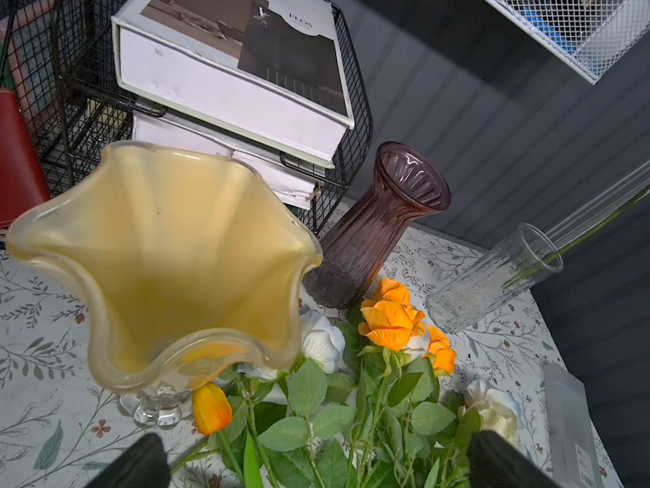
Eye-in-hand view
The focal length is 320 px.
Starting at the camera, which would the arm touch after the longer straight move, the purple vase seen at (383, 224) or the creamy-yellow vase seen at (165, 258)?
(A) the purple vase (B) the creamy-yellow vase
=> A
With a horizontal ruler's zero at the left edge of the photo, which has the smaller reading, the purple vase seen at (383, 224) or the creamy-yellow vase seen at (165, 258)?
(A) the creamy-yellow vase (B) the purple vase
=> A
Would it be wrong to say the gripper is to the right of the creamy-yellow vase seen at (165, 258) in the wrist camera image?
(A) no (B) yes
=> A
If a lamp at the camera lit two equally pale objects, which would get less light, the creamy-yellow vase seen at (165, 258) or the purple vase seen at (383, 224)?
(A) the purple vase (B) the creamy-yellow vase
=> A
